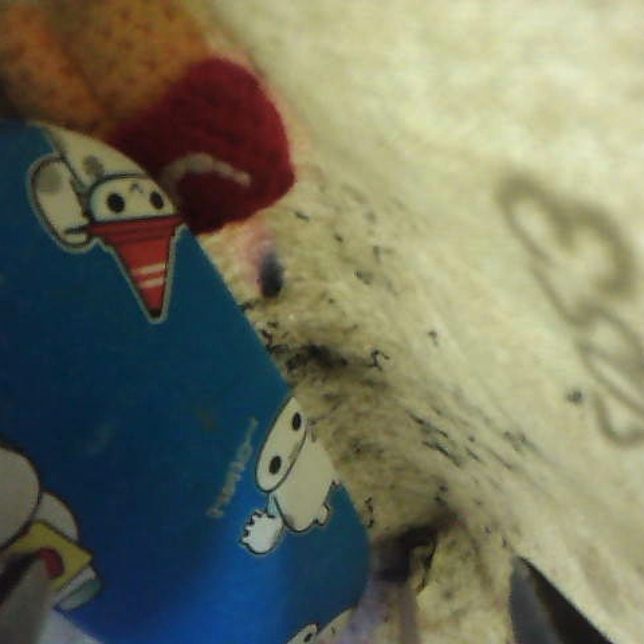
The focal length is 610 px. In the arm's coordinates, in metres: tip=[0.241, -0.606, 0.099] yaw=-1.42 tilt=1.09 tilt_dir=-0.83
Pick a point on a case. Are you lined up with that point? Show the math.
Case: pixel (91, 428)
Spot straight below the gripper: (168, 538)
Error right in the image ~ -0.015 m
Error up in the image ~ 0.020 m
Image right, in the arm's axes = (cos(yaw), sin(yaw)) = (cos(-1.42), sin(-1.42)) = (0.150, -0.989)
Image up, in the arm's axes = (-sin(yaw), cos(yaw)) = (0.989, 0.150)
Move = error right * image right + error up * image up = -0.015 * (0.150, -0.989) + 0.020 * (0.989, 0.150) = (0.018, 0.018) m
Goal = tip + move = (0.241, -0.606) + (0.018, 0.018) = (0.259, -0.588) m
Distance to move = sqrt(0.018**2 + 0.018**2) = 0.025 m
Lined up (within 0.02 m)? 0.025 >= 0.02, so no
